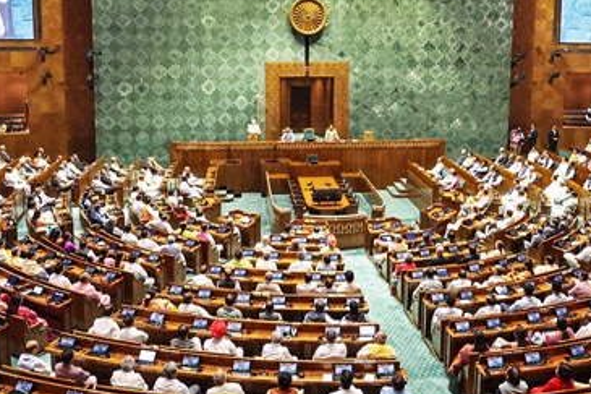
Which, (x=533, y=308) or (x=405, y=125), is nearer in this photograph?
(x=533, y=308)

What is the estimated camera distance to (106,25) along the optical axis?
22905mm

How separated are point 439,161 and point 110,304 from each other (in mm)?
12770

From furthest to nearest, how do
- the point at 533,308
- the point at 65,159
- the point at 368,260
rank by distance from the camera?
the point at 65,159
the point at 368,260
the point at 533,308

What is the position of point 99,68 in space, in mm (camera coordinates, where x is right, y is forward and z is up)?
(-6468, 23146, 4303)

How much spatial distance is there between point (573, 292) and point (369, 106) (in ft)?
48.3

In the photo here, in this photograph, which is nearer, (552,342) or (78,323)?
(552,342)

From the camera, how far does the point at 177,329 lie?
30.9 ft

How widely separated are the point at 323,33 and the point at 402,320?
1459 cm

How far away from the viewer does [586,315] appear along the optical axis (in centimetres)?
944

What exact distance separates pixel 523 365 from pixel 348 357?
207cm

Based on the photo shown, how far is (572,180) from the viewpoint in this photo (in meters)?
17.9

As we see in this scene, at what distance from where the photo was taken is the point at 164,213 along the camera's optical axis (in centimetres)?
1600

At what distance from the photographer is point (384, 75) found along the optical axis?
2420cm

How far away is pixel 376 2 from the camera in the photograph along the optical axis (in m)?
23.7

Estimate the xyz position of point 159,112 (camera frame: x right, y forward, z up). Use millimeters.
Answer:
(-4597, 23838, 2932)

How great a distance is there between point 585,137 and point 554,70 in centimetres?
260

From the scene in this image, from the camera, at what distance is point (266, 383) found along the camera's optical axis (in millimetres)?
8060

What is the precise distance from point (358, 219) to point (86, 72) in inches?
508

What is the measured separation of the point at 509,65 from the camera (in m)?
24.0

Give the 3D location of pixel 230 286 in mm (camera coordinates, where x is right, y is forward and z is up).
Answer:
(-998, 11256, -1355)

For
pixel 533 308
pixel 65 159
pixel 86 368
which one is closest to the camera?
pixel 86 368

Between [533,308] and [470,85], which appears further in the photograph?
[470,85]
